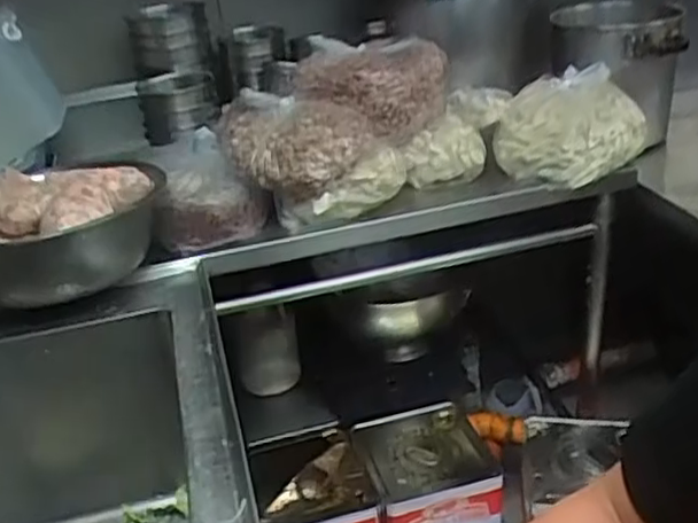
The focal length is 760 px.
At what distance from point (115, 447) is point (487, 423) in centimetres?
77.7

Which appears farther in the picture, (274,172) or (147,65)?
(147,65)

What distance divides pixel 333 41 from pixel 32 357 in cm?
75.7

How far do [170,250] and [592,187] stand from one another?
2.393 feet

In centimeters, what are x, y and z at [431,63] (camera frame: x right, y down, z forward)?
(14.5, -35.2, 136.4)

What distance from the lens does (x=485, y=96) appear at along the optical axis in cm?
140.1

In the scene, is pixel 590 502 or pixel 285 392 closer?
pixel 590 502

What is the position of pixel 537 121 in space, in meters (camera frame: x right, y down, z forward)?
(0.339, -0.253, 1.393)

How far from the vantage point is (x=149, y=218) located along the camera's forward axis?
1.130 meters

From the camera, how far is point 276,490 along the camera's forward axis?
55.33 inches

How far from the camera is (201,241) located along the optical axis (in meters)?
1.214

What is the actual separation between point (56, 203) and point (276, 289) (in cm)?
38.6

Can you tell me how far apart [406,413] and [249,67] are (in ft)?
2.597

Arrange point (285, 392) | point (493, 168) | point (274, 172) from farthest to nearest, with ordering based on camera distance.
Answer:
point (285, 392) → point (493, 168) → point (274, 172)

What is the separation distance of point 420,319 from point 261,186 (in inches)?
20.02

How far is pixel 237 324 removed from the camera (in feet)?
4.923

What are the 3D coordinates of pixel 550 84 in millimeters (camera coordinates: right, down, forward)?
(379, -334, 1458)

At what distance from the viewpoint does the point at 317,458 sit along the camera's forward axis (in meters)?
1.469

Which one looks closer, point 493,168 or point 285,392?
point 493,168

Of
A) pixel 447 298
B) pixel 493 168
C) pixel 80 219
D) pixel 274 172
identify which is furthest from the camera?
pixel 447 298

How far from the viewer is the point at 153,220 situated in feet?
3.781

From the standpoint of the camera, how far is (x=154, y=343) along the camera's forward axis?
1153 millimetres

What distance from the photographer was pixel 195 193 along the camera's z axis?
1217 mm
